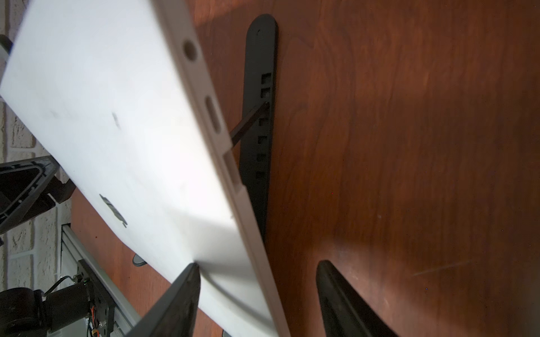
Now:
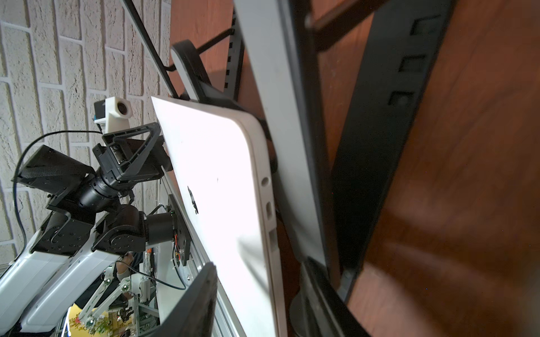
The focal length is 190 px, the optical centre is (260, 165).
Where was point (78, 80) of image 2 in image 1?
out of view
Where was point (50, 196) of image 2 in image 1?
out of view
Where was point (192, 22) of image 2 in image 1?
hidden
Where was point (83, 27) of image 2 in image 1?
out of view
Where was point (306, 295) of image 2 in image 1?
on the gripper
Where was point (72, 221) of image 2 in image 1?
out of view
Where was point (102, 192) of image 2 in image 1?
out of view
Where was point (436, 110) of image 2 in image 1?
[277, 171]
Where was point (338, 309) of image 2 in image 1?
on the gripper
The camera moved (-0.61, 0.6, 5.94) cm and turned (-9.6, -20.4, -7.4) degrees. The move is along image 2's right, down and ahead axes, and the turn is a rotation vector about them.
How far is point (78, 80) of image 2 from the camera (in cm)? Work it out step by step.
Same point in image 1: out of view, so can't triangulate
Depth ≈ 52.5 cm
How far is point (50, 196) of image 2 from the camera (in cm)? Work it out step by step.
Same point in image 1: out of view, so can't triangulate
Depth ≈ 30.6 cm
